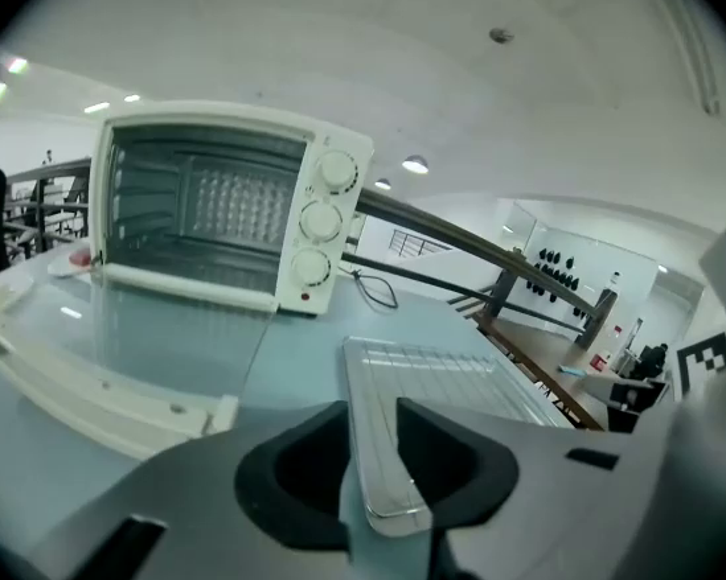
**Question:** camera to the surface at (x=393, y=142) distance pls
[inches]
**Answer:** Estimated at 155 inches.

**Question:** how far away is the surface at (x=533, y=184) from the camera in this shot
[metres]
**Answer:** Approximately 2.07 metres.

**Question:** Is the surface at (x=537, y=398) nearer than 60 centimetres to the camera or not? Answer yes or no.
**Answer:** Yes.

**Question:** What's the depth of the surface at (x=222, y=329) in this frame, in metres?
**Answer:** Approximately 0.23 metres.

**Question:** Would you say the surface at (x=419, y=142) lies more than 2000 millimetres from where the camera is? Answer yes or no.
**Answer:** Yes.

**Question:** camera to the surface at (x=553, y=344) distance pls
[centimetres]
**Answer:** I'd say 69 centimetres.

